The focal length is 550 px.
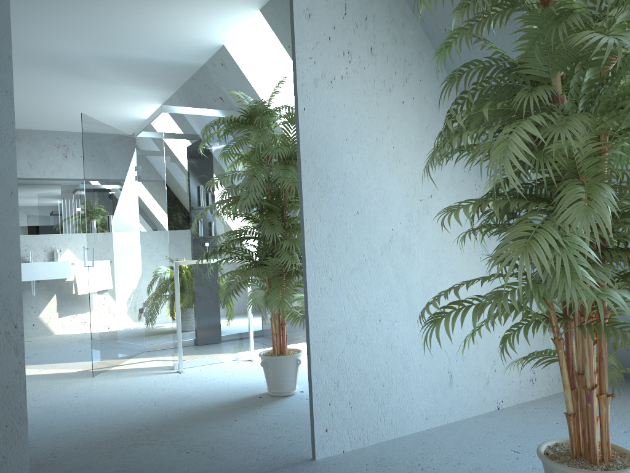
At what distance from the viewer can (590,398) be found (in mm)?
1607

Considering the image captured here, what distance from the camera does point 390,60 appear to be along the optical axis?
267cm

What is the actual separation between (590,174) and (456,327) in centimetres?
140

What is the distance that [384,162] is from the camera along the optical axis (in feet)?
8.62

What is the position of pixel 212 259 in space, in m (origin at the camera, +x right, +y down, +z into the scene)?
(-0.41, 0.09, 2.20)

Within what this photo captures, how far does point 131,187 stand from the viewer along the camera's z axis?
6.73 feet

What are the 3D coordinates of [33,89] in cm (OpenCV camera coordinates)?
(-98, -51, 190)

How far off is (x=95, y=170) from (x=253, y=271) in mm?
729

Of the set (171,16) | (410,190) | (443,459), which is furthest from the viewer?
(410,190)

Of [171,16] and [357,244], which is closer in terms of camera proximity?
[171,16]

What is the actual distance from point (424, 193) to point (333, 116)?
63 centimetres

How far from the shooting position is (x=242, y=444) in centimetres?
223

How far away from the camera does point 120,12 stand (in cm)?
206

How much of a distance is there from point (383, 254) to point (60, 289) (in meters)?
1.40

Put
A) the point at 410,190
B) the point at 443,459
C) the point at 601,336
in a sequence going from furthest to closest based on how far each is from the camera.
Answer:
the point at 410,190 > the point at 443,459 > the point at 601,336

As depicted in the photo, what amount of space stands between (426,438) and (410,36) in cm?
196

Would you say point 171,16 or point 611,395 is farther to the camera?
point 171,16

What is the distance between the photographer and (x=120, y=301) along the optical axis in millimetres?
2014

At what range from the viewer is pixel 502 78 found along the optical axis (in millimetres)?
1724

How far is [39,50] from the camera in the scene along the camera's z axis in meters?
1.91

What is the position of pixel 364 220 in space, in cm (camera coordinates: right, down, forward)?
(23, -7, 255)

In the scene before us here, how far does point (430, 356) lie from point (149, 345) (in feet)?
4.55
